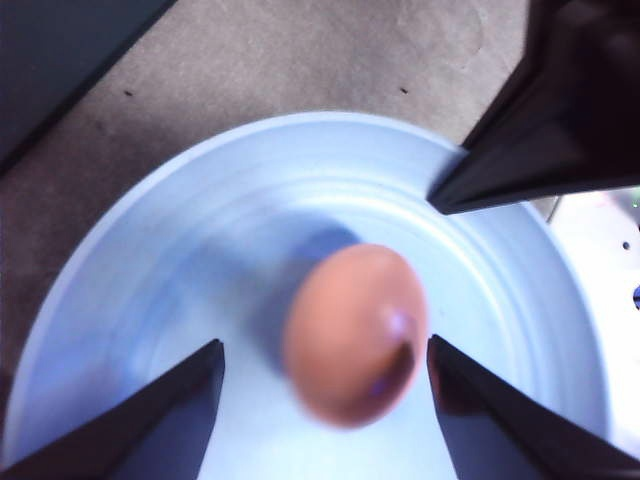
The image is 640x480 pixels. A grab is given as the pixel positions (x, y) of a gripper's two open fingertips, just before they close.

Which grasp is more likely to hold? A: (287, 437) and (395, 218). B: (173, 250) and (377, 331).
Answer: A

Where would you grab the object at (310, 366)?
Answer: [[264, 275], [423, 369]]

